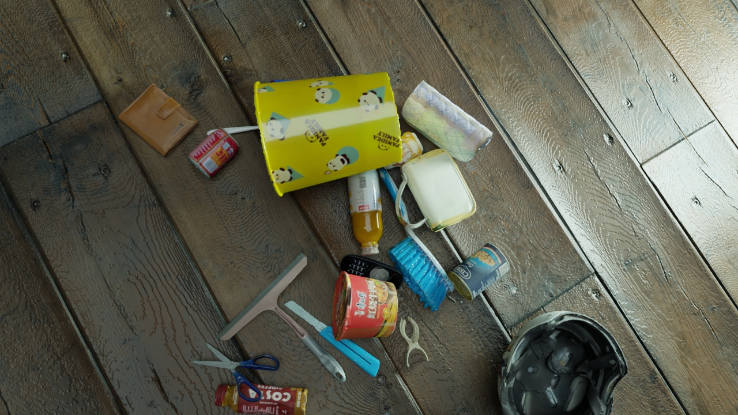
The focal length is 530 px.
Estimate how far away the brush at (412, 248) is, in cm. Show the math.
Opposite edges: (378, 169), (448, 292)
Physical size across the line of sight ~ 30.3 cm
Apparent size = sqrt((448 - 378)**2 + (292 - 169)**2) = 142 px
Distance from the camera = focal length * physical size / apparent size = 530 * 30.3 / 142 = 113.1 cm
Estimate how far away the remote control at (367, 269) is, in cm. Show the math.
Opposite edges: (341, 260), (402, 279)
Physical size across the line of sight ~ 13.7 cm
Apparent size = sqrt((402 - 341)**2 + (279 - 260)**2) = 64 px
Distance from the camera = focal length * physical size / apparent size = 530 * 13.7 / 64 = 113.5 cm
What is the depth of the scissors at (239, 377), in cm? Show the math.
Opposite edges: (196, 360), (255, 402)
Physical size across the line of sight ~ 14.1 cm
Apparent size = sqrt((255 - 196)**2 + (402 - 360)**2) = 72 px
Distance from the camera = focal length * physical size / apparent size = 530 * 14.1 / 72 = 103.8 cm
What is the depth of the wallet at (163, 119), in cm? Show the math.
Opposite edges: (136, 99), (181, 140)
Physical size across the line of sight ~ 13.3 cm
Apparent size = sqrt((181 - 136)**2 + (140 - 99)**2) = 61 px
Distance from the camera = focal length * physical size / apparent size = 530 * 13.3 / 61 = 115.6 cm
